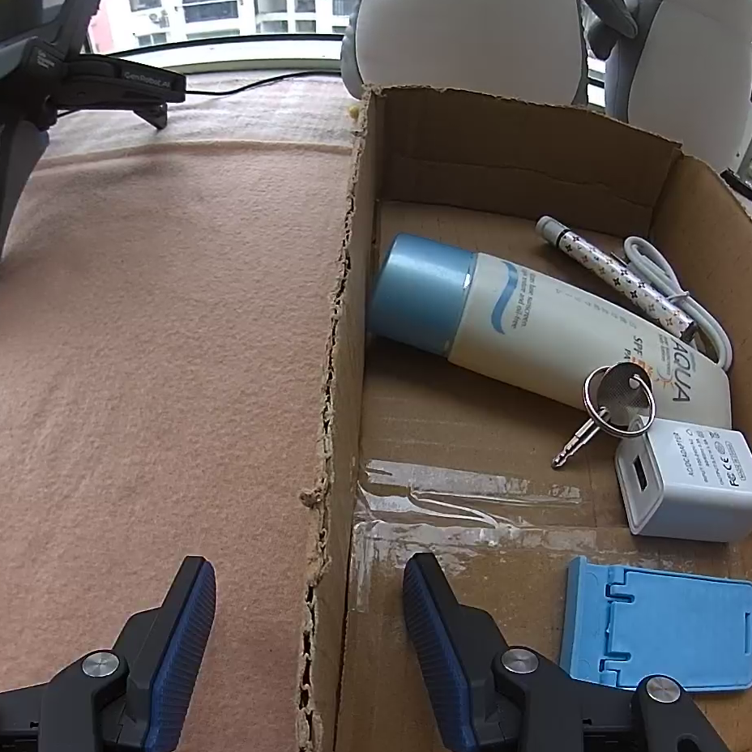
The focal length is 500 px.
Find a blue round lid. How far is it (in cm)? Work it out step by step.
Location: (420, 296)
Edge pixels: (377, 279), (464, 306)
Apparent span = sqrt((464 - 377)^2 + (306 - 279)^2) = 91 px
Actual span: about 2.8 cm
Distance = focal length * actual span / apparent span = 500 * 2.8 / 91 = 15.4 cm
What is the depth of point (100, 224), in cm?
22.9
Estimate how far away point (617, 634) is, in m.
0.11
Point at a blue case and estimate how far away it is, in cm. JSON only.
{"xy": [635, 622], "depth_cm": 11.0}
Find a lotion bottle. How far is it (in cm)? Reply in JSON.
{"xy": [510, 322], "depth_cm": 14.3}
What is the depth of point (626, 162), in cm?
17.9
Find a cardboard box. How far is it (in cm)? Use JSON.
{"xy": [437, 454], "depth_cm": 15.0}
